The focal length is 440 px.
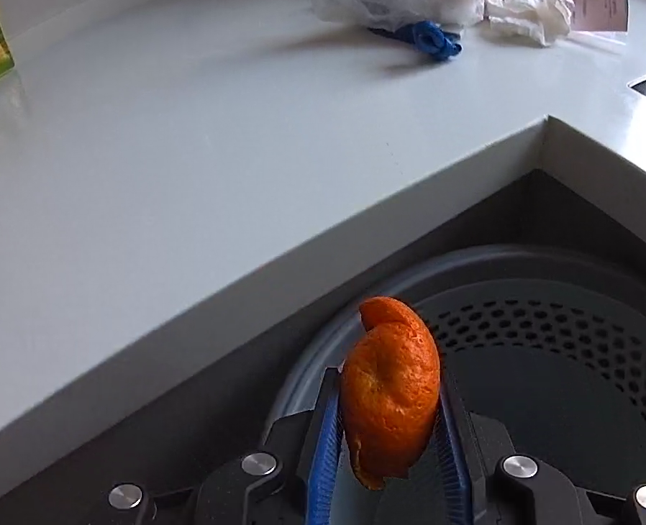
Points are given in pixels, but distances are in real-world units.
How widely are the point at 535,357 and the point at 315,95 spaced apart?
0.23 m

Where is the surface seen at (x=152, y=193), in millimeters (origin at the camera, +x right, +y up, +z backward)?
(-82, 33, -198)

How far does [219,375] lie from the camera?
0.629ft

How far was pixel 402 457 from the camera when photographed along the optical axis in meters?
0.10

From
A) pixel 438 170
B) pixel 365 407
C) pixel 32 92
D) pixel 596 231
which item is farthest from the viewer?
pixel 32 92

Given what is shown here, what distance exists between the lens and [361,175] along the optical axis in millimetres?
186

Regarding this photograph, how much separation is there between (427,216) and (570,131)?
96 mm

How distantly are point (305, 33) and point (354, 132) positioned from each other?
0.16 m

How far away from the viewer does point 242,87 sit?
0.26 meters

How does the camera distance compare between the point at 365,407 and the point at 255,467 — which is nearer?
the point at 255,467

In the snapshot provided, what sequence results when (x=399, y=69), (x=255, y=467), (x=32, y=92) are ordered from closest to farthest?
(x=255, y=467), (x=399, y=69), (x=32, y=92)

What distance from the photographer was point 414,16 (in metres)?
0.27

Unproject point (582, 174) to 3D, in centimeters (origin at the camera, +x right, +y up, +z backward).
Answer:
(14.0, 5.0, -20.8)

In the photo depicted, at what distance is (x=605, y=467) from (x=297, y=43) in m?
0.41

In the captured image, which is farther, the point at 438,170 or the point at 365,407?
the point at 438,170

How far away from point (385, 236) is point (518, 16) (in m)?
0.24

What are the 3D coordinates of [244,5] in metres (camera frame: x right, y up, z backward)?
(-0.092, 0.270, -0.407)

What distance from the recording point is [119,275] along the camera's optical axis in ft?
0.54

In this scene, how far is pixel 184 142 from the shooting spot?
22.4 centimetres

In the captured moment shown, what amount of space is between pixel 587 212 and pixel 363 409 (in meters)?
0.20

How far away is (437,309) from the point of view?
0.814 feet

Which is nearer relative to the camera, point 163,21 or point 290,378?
point 290,378

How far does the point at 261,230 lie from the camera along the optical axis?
0.17 metres
